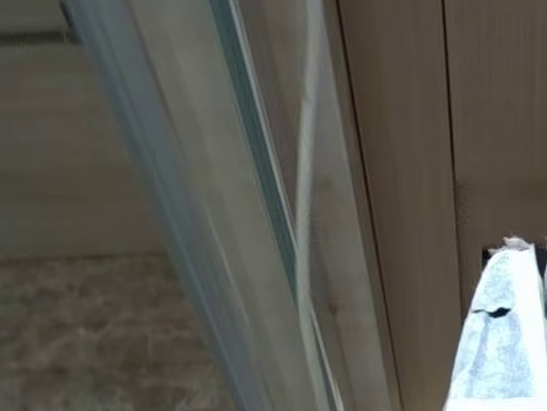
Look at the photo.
[INFO] the surface at [515, 36] depth value: 46.8 centimeters
[INFO] farther target (the surface at [498, 199], the surface at [192, 374]): The surface at [192, 374]
[INFO] the surface at [368, 61] to the surface at [426, 48] straight line: 3.6 centimeters
[INFO] the surface at [368, 61] depth: 49.3 centimeters
[INFO] farther of the surface at [59, 82] and the surface at [430, 174]: The surface at [59, 82]
[INFO] the surface at [426, 48] depth value: 48.3 centimeters
